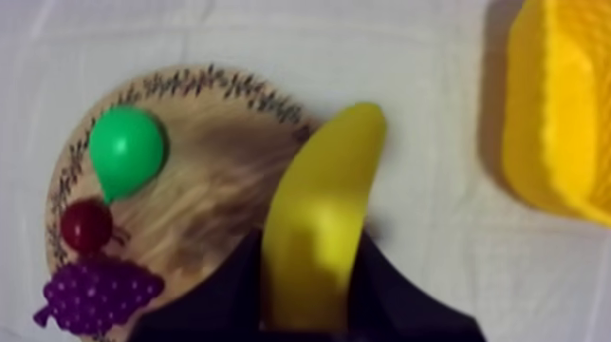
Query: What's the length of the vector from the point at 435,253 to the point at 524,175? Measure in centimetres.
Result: 10.3 cm
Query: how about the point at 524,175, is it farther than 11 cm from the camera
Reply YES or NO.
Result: YES
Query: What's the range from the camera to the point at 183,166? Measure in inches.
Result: Roughly 12.0 in from the viewpoint.
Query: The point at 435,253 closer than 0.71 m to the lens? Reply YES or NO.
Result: YES
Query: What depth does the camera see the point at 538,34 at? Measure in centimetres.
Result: It's about 21.9 cm away.
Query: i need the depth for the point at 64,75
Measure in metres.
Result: The point at 64,75 sits about 0.315 m away.
